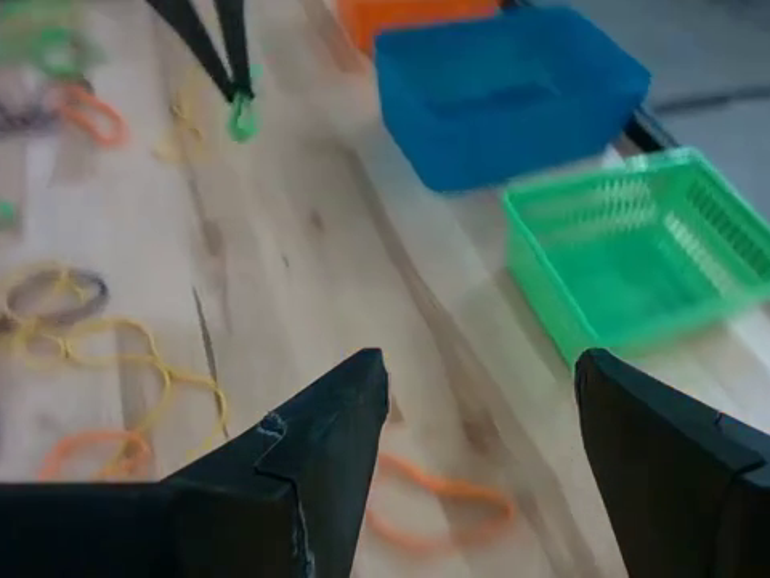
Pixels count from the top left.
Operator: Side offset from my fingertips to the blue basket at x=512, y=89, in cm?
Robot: right by 5.4
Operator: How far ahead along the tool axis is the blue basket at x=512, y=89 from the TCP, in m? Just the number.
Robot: 0.409
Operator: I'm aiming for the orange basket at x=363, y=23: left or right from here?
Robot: left
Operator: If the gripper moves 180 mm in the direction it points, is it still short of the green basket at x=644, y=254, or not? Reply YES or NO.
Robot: YES
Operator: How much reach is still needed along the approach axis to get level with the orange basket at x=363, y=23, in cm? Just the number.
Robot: 41.1
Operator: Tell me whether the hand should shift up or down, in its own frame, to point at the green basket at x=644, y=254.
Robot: down
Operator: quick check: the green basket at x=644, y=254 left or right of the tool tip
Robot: right
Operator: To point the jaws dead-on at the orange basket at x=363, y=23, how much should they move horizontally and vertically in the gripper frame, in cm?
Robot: left by 7.9, then up by 10.9
